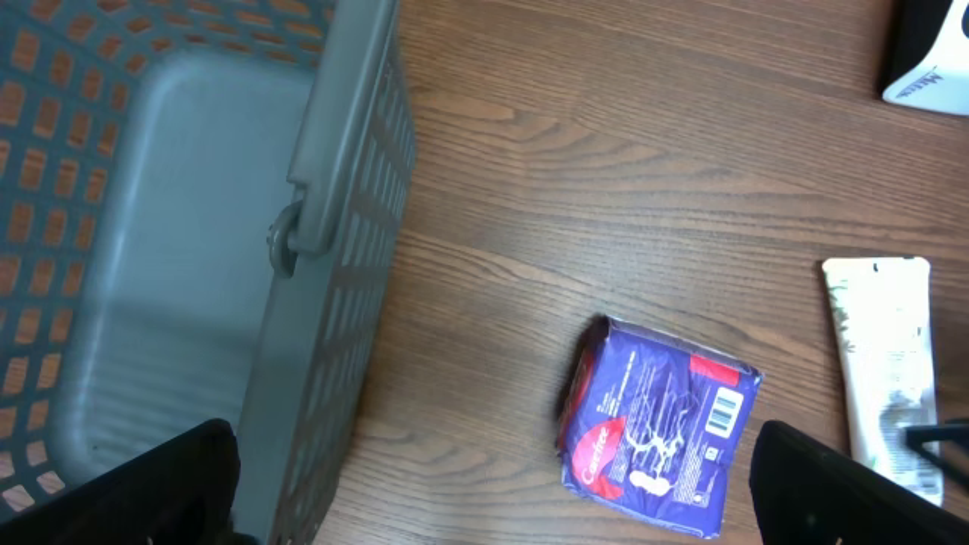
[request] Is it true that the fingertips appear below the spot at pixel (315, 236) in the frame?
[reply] yes
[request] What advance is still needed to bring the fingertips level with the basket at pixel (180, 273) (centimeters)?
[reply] 30.1 centimeters
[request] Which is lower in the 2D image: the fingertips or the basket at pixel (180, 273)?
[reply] the fingertips
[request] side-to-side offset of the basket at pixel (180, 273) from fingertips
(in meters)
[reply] 0.259 meters left
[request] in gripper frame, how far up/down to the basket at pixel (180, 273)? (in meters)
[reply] 0.109 meters down
